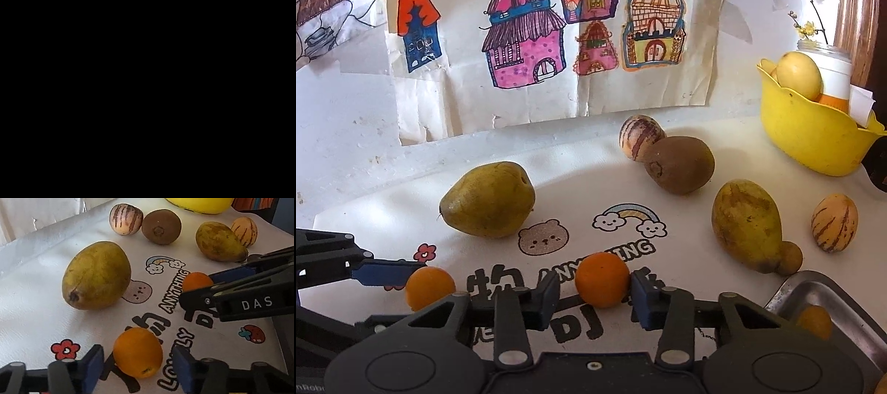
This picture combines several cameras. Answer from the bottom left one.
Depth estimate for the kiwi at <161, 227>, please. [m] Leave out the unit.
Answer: 0.309
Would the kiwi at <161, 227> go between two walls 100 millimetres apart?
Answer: yes
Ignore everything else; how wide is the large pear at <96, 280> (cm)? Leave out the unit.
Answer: 6.5
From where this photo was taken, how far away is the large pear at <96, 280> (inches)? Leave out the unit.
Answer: 7.0
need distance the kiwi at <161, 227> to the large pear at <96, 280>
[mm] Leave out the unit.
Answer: 165
